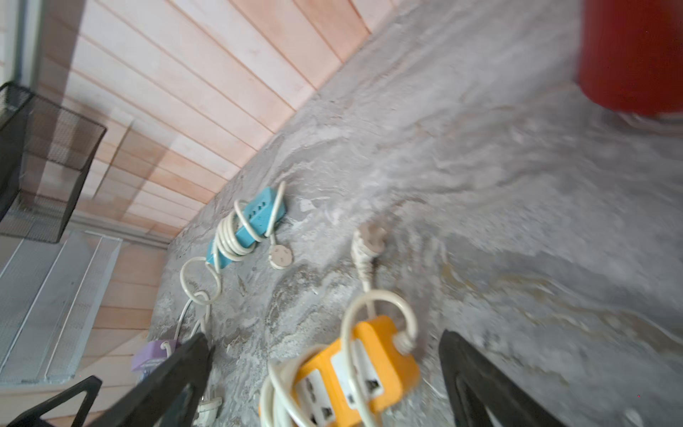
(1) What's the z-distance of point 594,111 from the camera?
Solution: About 17.5cm
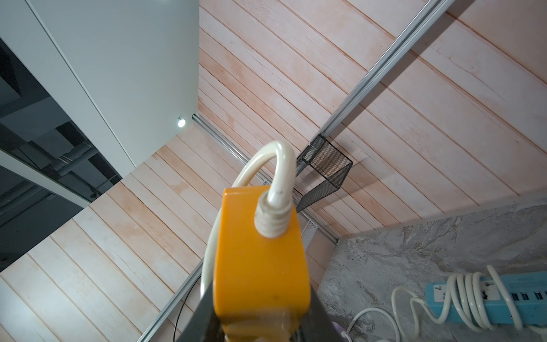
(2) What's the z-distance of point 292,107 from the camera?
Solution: About 65.5cm
